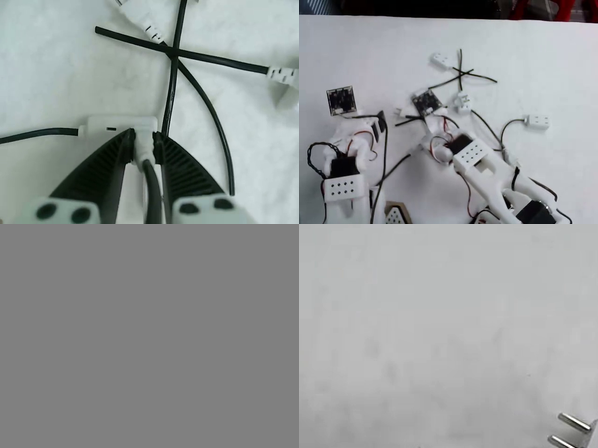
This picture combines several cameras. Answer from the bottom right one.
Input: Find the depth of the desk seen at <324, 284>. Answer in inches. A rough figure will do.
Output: Around 10 inches.
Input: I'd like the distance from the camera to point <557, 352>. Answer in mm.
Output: Around 244 millimetres.
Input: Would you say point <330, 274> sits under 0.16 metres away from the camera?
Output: Nope.
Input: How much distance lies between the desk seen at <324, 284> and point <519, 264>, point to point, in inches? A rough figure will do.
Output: Around 4 inches.
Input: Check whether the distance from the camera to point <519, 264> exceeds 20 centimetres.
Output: Yep.
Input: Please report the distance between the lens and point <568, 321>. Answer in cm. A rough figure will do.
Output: Around 25 centimetres.
